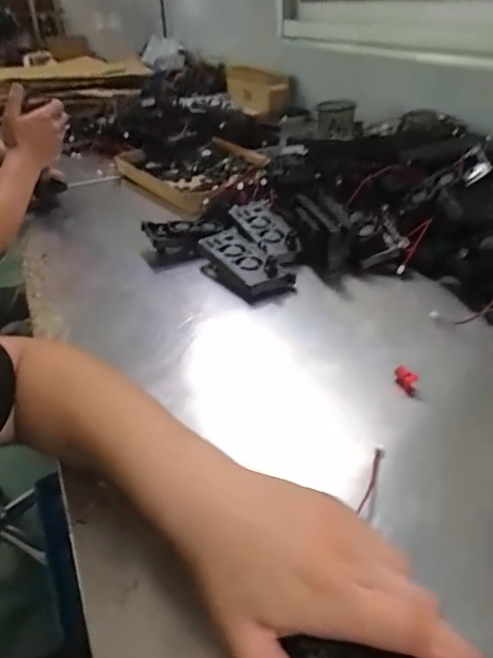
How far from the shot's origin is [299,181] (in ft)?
2.556

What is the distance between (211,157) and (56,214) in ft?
1.165

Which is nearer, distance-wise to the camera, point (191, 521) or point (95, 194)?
point (191, 521)

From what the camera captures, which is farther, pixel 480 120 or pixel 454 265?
pixel 480 120

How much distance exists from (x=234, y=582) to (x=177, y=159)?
95.7 cm

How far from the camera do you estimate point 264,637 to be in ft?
0.837

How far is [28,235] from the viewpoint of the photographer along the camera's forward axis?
0.860 meters

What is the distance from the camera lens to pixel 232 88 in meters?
1.579

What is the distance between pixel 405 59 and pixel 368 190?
1.509ft

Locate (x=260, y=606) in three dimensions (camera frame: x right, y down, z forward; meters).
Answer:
(0.007, 0.141, 0.251)

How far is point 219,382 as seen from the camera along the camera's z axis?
656 mm

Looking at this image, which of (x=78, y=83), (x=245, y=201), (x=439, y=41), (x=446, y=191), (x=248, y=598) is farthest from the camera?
(x=78, y=83)

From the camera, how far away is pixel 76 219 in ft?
2.969

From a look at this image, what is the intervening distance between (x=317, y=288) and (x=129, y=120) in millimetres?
779

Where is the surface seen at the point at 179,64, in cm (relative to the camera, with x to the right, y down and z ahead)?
(-27.4, -108.1, 200.8)

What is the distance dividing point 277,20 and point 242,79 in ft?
0.626

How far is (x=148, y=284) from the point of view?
674 mm

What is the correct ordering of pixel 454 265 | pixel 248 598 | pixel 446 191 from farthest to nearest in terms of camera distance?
pixel 446 191 > pixel 454 265 > pixel 248 598

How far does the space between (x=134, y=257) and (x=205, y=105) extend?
64.0 centimetres

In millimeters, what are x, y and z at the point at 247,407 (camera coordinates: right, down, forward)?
(1, 104, 654)

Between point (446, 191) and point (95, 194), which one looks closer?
point (446, 191)

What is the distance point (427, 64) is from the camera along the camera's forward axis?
96.0 cm

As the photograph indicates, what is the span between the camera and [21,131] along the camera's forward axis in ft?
2.733
